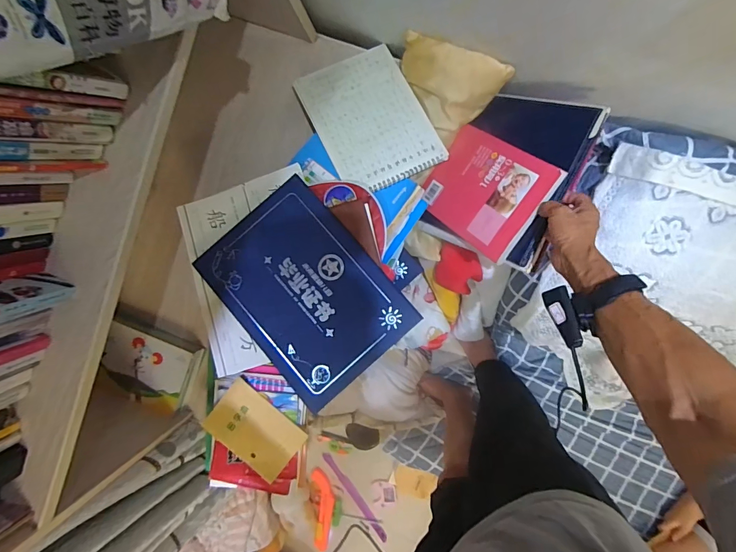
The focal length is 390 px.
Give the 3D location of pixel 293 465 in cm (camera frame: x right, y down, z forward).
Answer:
(-14.8, 38.1, 79.9)

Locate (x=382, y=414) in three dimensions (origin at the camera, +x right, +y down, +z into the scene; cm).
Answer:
(4.7, 41.8, 119.6)

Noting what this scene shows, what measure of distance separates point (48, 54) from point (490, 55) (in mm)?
587

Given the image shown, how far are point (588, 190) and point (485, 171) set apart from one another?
7.84 inches

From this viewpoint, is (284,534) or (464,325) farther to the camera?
(284,534)

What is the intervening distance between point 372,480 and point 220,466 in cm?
108.7

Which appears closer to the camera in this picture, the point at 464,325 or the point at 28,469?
the point at 28,469

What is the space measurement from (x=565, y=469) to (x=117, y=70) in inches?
34.38

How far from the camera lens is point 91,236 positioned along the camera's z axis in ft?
1.585

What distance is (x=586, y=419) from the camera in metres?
1.155

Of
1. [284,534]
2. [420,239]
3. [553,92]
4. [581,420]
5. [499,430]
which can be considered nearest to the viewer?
[553,92]

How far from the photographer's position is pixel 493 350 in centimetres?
125.5

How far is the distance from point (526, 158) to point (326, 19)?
447 millimetres

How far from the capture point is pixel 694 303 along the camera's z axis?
676 millimetres

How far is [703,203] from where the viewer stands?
59.0 centimetres

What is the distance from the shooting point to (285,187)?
2.164ft

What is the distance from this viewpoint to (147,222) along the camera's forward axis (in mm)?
831

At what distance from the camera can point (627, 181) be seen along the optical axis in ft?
2.068

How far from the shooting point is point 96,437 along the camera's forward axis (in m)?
0.693

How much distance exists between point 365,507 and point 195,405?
1.230 metres

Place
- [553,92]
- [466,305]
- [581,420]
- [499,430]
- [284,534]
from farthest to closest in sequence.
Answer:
[284,534] → [581,420] → [466,305] → [499,430] → [553,92]

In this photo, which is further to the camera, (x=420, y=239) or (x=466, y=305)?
(x=466, y=305)

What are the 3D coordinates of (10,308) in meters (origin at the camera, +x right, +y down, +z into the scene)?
(-0.376, 0.034, 0.424)
